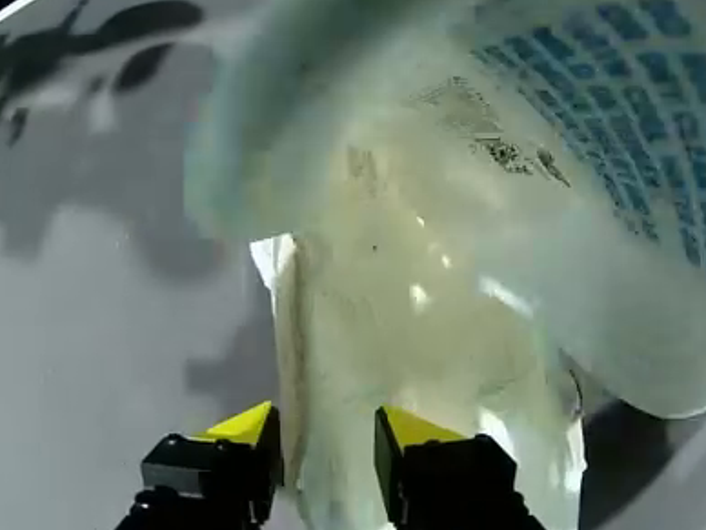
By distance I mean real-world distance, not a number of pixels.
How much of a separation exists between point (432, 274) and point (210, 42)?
7.47 inches

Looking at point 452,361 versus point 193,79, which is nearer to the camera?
point 452,361

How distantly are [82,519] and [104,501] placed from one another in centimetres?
3.2

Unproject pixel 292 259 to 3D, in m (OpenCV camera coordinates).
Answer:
(-0.027, -0.002, 0.167)

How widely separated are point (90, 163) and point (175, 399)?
14.8 centimetres

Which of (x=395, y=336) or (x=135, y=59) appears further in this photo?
(x=135, y=59)

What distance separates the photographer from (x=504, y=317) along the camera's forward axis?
16.8cm

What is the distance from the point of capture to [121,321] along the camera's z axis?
17.5cm

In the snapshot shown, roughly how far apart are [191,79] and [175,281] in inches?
4.69

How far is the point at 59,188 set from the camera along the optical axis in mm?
185

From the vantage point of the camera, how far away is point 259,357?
174mm

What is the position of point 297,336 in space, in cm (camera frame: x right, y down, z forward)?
(-2.4, 3.1, 16.5)

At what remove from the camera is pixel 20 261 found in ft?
0.585

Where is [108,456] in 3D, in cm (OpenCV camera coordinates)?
(-13.7, 10.8, 16.5)

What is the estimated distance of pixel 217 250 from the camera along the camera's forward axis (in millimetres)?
181

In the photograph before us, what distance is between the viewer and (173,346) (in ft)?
0.571

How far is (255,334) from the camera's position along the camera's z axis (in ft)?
0.577

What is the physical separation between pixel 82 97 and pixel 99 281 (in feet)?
0.426

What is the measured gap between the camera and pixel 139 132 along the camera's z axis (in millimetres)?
189

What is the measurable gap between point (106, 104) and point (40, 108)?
7.1 cm
